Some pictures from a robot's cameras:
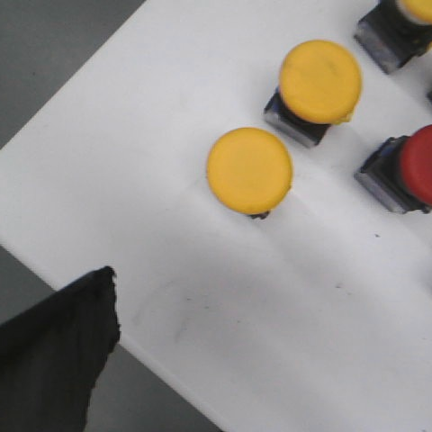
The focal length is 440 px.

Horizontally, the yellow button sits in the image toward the right.
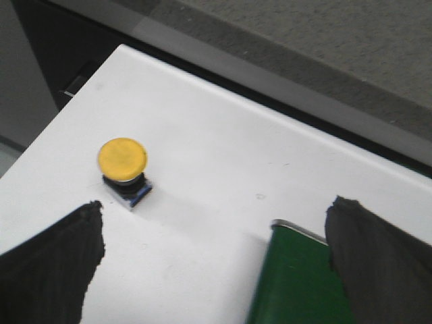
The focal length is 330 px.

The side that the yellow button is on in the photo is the left.
